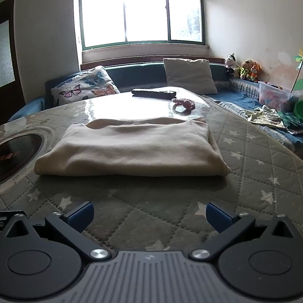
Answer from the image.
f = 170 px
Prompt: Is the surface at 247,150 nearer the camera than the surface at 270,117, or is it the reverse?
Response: The surface at 247,150 is in front.

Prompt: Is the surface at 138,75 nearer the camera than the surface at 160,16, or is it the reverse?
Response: The surface at 138,75 is in front.

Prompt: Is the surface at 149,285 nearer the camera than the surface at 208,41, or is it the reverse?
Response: The surface at 149,285 is in front.

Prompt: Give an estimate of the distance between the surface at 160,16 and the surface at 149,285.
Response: About 10.1ft, straight-line.

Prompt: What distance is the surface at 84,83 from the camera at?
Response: About 4.9ft.

